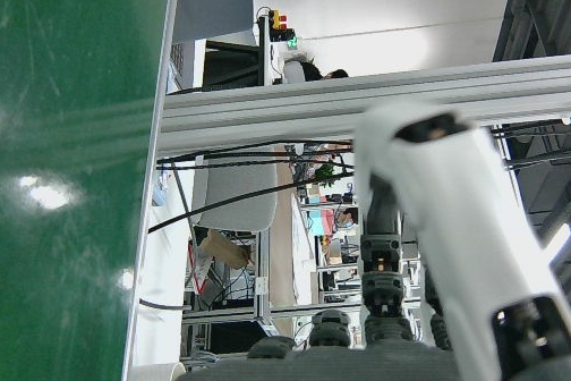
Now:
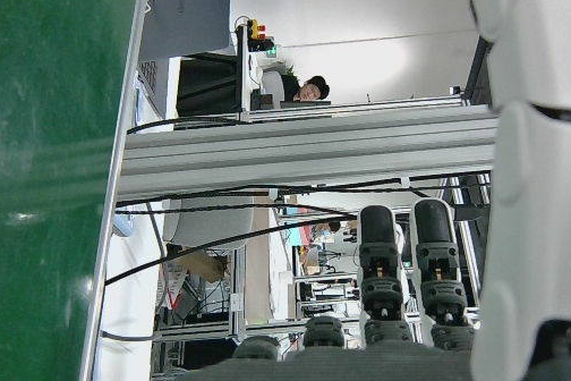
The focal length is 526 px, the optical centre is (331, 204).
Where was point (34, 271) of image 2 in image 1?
[97, 177]
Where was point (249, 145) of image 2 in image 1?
[276, 103]
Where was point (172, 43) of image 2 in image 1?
[198, 25]
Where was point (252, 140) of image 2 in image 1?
[278, 98]
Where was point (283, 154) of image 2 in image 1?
[308, 111]
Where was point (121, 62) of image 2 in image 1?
[161, 17]
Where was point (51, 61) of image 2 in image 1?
[107, 1]
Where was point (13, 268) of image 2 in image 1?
[81, 168]
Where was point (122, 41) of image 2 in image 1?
out of view
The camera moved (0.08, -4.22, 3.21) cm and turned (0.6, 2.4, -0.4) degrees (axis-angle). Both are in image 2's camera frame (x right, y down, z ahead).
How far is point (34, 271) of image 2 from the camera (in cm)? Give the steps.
In image 1: (97, 177)
Lens distortion: small
Without the rotation = (97, 177) rotated by (-0.6, -2.4, 0.4) degrees = (70, 180)
Parallax in y = 180 − 271 = -91 px
Pixels from centre = 180 − 204 = -24 px
Depth = (focal length × move down − pixels from centre × move ahead) ÷ parallax = (526 × (-4.22) − (-24) × 3.21) ÷ (-91) = (-2219.72 − (-77.04)) ÷ (-91) = -2142.68 ÷ (-91) = 23.5 cm
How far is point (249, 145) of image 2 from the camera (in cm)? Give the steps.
In image 1: (276, 103)
Lens distortion: small
Without the rotation = (276, 103) rotated by (-0.6, -2.4, 0.4) degrees = (254, 108)
Parallax in y = 108 − 145 = -37 px
Pixels from centre = 108 − 204 = -96 px
Depth = (focal length × move down − pixels from centre × move ahead) ÷ parallax = (526 × (-4.22) − (-96) × 3.21) ÷ (-37) = (-2219.72 − (-308.16)) ÷ (-37) = -1911.56 ÷ (-37) = 51.7 cm
